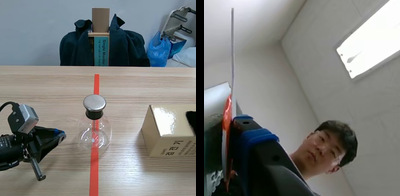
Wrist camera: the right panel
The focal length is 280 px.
the depth at point (395, 144)? A rough figure will do.
roughly 191 cm
the depth at point (376, 113)? A rough figure will do.
roughly 195 cm
the depth at point (268, 58)? A rough figure will do.
roughly 260 cm
the depth at point (272, 64)? A rough figure will do.
roughly 261 cm
